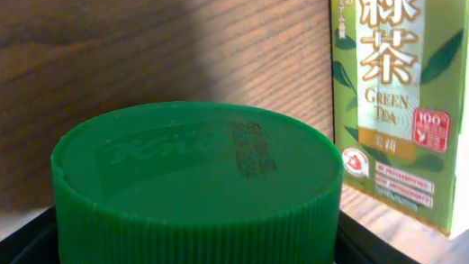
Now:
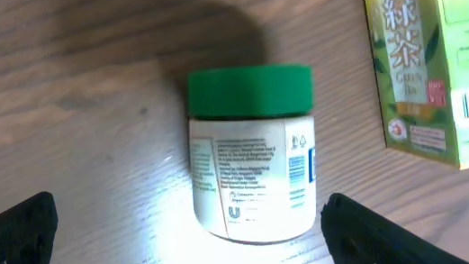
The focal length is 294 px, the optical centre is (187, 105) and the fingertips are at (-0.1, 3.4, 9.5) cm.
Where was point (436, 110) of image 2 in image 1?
[425, 153]
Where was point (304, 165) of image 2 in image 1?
out of view
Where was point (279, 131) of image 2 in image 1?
out of view
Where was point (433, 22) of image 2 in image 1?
[455, 25]
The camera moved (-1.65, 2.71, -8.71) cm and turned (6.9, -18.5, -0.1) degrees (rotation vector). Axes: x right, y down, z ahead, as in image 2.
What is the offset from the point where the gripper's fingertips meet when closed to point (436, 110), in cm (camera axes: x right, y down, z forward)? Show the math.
Same point in image 1: (425, 153)
Lens distortion: small
Corrected for the turn = (425, 153) rotated by (-6.9, 18.5, 0.1) degrees = (664, 223)
Disparity in x = 664 - 436 = 228 px
Pixels from centre = 664 - 187 = 477 px
Depth = (focal length * move right - pixels from centre * move ahead) / disparity = (294 * (-1.65) - 477 * (-8.71)) / 228 = (-485.1 - (-4154.67)) / 228 = 3669.57 / 228 = 16.1 cm
Right of the camera ≈ 13.8 cm
Down from the camera ≈ 0.3 cm
Offset = (right, down, depth) - fingertips = (13.8, 0.3, 16.1) - (-0.1, 3.4, 9.5) = (13.9, -3.1, 6.6) cm
Between the fingers? no
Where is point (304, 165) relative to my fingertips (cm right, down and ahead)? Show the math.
Same point in image 1: out of view, so can't triangulate
Estimated depth ≈ 13.7 cm
Right of the camera = (x - centre x) * depth / focal length = (304 - 187) * 13.7 / 294 = 5.5 cm
Down from the camera = (y - centre y) * depth / focal length = (165 - 105) * 13.7 / 294 = 2.8 cm
Offset = (right, down, depth) - fingertips = (5.5, 2.8, 13.7) - (-0.1, 3.4, 9.5) = (5.6, -0.6, 4.2) cm
Between the fingers? no
